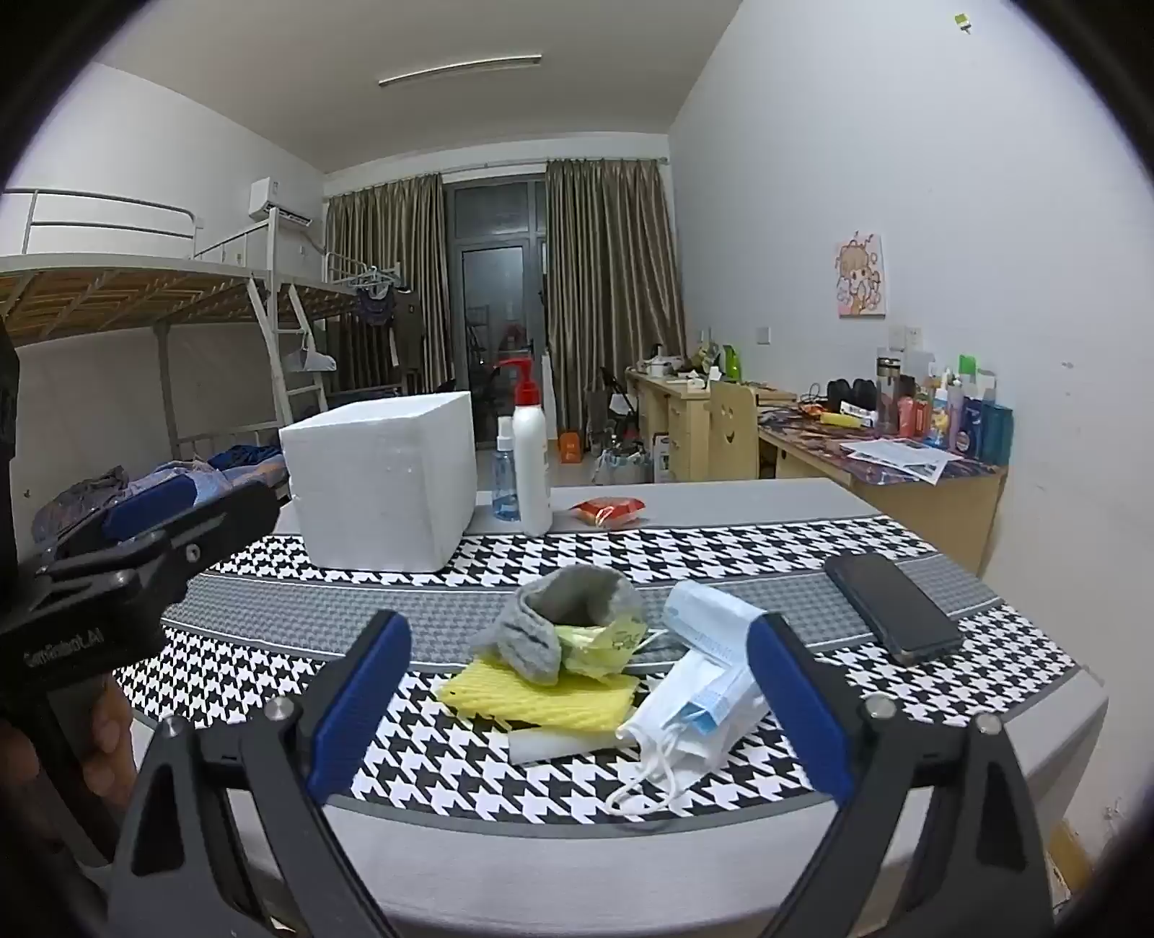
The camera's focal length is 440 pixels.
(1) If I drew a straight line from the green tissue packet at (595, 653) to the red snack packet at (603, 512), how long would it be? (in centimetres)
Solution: roughly 28.0 centimetres
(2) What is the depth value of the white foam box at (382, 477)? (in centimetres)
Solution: roughly 39.1 centimetres
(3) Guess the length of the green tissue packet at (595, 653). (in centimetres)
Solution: roughly 4.5 centimetres
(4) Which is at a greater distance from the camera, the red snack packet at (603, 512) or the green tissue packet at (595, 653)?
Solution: the red snack packet
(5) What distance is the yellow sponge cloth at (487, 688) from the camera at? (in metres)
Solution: roughly 0.243 metres
